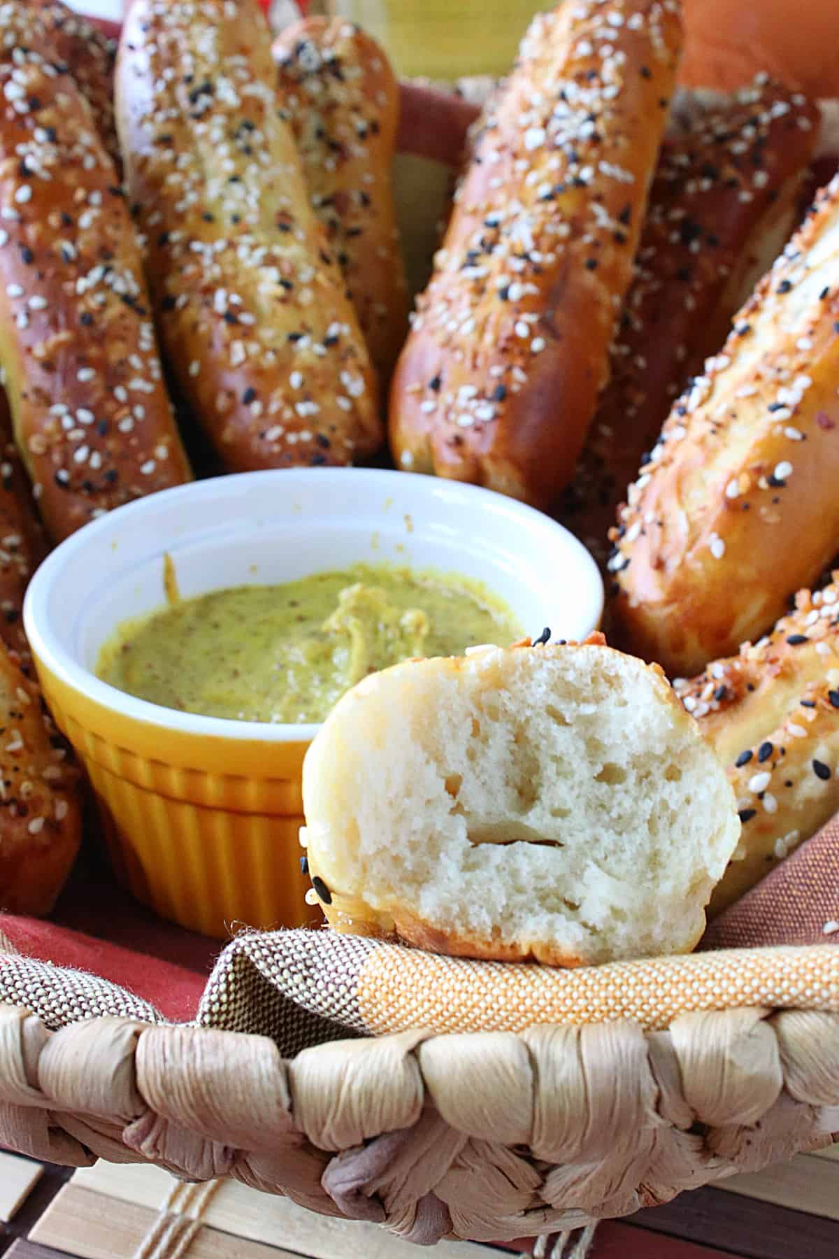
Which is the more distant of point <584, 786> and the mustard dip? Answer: My answer is the mustard dip.
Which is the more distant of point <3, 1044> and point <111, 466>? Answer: My answer is point <111, 466>.
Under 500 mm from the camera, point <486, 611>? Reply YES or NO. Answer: YES.
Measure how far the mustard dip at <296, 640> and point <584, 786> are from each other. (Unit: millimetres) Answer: It comes to 83 mm.
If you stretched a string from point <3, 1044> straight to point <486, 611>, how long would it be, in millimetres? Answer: Looks like 124 mm.
